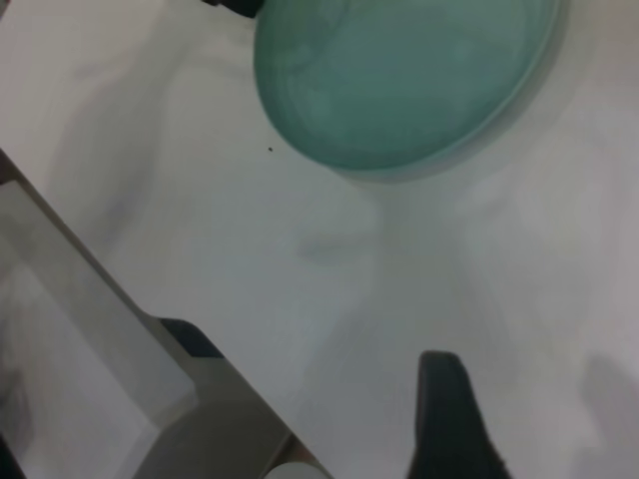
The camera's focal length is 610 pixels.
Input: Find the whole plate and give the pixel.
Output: (404, 80)
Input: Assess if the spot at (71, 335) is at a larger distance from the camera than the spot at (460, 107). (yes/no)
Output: yes
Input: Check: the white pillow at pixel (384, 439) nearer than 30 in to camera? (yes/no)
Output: There isn't a white pillow in this view.
